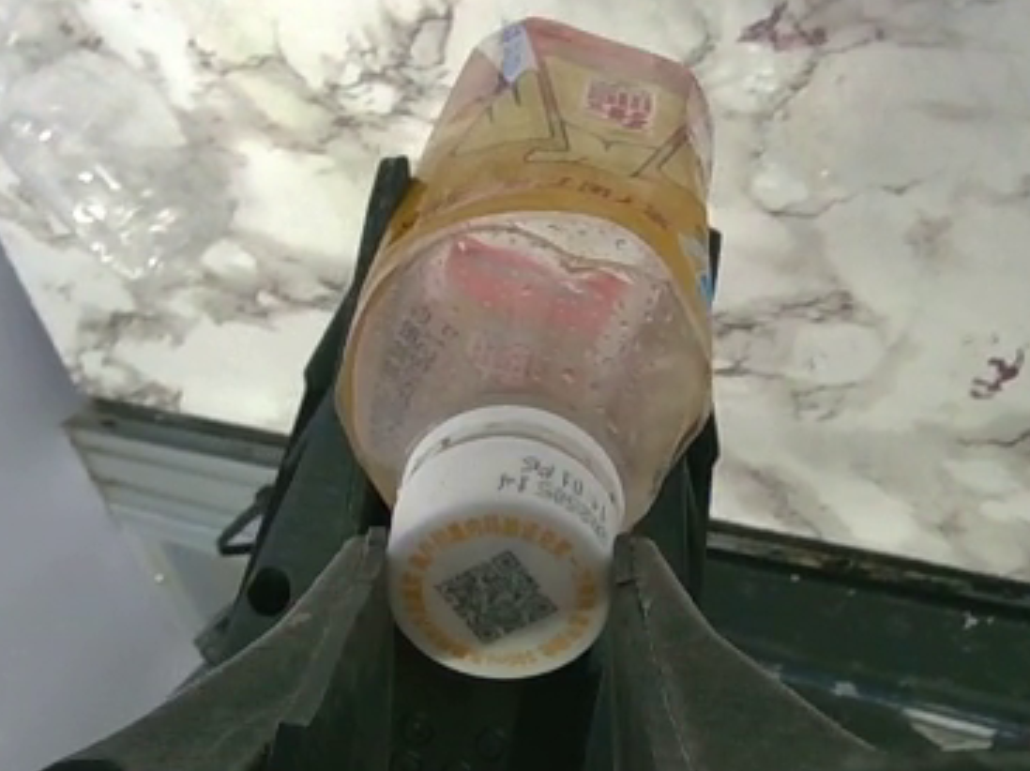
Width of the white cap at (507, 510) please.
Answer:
2.7 cm
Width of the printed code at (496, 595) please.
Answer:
1.1 cm
